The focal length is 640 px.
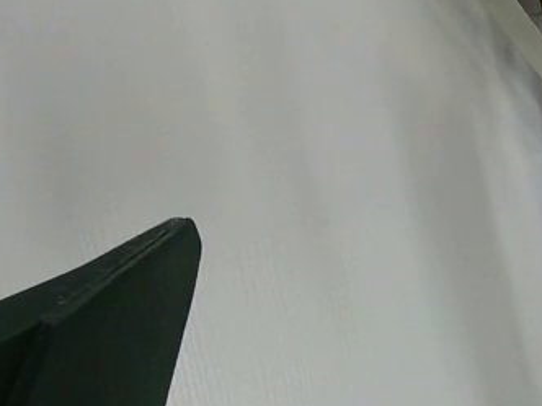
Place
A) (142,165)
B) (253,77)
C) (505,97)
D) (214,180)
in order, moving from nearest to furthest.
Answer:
1. (142,165)
2. (214,180)
3. (253,77)
4. (505,97)

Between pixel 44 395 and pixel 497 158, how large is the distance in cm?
55.4

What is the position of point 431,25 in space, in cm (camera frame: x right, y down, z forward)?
(14.5, -16.1, 55.5)

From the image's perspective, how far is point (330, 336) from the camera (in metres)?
0.445

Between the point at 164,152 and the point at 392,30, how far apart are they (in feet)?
0.786

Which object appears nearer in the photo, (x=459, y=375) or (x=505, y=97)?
(x=459, y=375)

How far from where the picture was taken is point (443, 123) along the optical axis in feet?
1.785

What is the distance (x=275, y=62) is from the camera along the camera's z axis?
0.448 meters

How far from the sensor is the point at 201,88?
0.411 meters

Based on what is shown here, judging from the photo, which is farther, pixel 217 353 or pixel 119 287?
pixel 217 353

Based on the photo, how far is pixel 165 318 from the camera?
13.6cm

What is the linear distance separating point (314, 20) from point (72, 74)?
188 millimetres

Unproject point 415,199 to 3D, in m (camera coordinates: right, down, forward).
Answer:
(0.118, -0.002, 0.511)

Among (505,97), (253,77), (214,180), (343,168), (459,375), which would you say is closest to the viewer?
(214,180)

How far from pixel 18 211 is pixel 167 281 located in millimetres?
233

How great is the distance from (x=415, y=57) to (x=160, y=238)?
446 mm

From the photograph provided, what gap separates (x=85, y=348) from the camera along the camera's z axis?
0.103m

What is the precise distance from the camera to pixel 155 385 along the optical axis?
132mm

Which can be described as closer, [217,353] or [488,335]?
[217,353]

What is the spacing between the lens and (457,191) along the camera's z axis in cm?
54.4

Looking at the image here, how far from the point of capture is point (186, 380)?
38.3cm

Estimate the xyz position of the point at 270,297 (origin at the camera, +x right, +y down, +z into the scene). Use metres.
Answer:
(0.001, 0.060, 0.421)

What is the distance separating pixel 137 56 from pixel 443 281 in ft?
0.976
